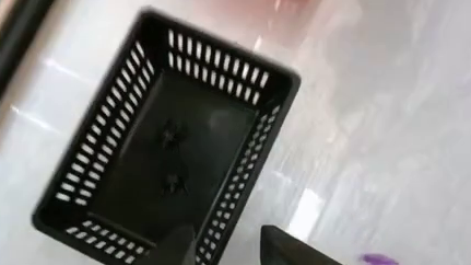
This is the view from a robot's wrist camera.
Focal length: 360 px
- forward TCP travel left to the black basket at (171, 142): 6 in
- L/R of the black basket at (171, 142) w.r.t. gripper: Left
